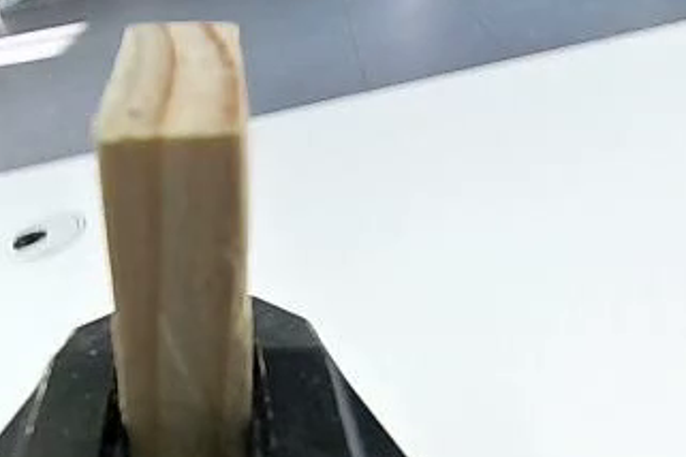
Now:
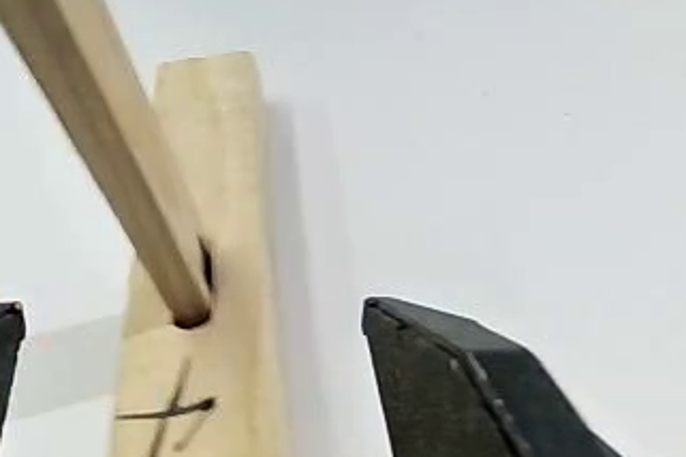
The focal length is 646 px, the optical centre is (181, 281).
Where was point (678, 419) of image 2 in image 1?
out of view
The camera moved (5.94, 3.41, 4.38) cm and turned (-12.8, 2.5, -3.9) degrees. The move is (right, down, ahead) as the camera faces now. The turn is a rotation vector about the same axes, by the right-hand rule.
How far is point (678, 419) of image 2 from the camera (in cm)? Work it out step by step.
Match in image 1: out of view, so can't triangulate
Depth: about 14.4 cm
